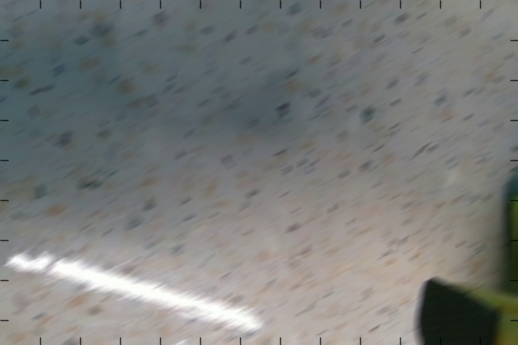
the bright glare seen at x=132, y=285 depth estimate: 120 mm.
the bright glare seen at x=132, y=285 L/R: Left.
